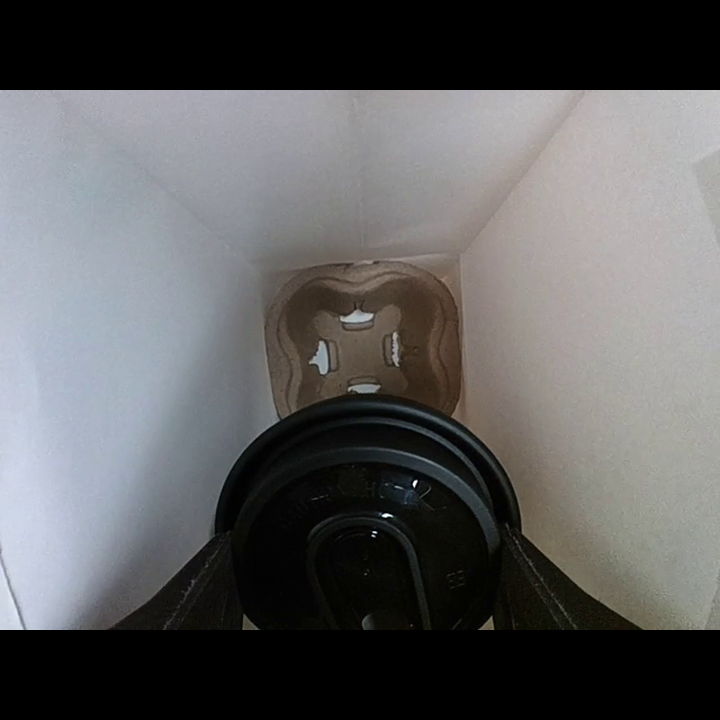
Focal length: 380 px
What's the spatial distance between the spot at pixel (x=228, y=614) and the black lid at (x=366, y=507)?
4.9cm.

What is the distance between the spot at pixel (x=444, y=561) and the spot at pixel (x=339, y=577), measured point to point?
2.6cm.

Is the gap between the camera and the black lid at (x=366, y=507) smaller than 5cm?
Nope.

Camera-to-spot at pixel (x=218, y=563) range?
7.9cm.

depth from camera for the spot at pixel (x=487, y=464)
9.2cm.

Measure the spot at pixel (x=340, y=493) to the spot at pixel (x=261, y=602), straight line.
3.9cm.

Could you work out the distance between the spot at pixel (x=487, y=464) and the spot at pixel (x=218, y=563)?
7.1cm.

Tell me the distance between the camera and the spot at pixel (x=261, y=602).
8.3cm.

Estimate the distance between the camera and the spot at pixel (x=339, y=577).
8.2cm.

